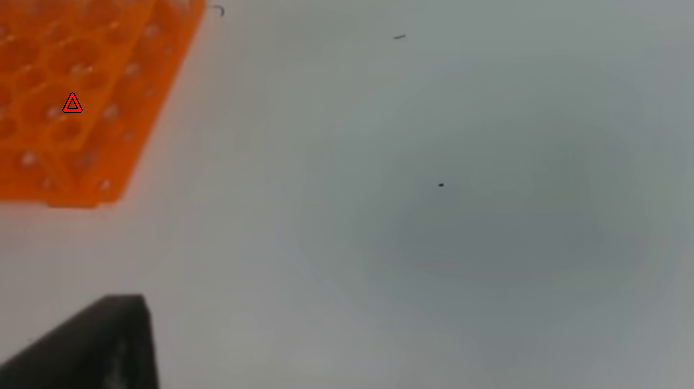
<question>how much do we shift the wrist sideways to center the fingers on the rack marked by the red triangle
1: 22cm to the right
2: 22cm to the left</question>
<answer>2: 22cm to the left</answer>
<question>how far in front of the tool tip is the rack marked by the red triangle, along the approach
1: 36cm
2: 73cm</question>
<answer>1: 36cm</answer>
